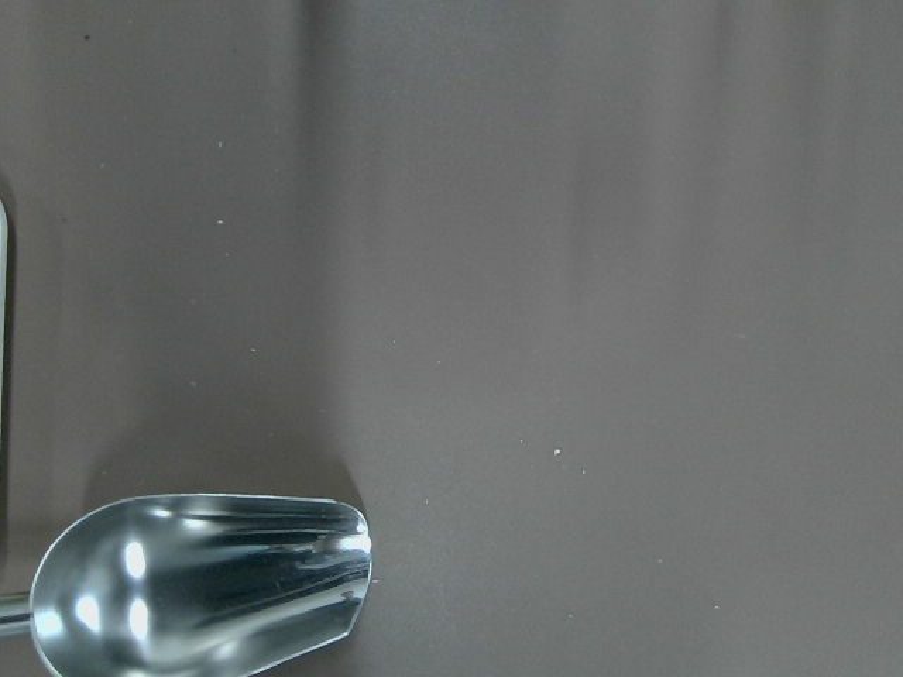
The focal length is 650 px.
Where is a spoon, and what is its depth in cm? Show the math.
Pixel: (177, 584)
Edge pixels: (33, 585), (367, 585)
Span in the image = 367 - 33 = 334 px
Actual span ≈ 14.8 cm
Distance from the camera = focal length * actual span / span in the image = 650 * 14.8 / 334 = 28.8 cm
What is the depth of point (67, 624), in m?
0.287
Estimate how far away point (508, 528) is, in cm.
33.5
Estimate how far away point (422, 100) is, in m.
0.315
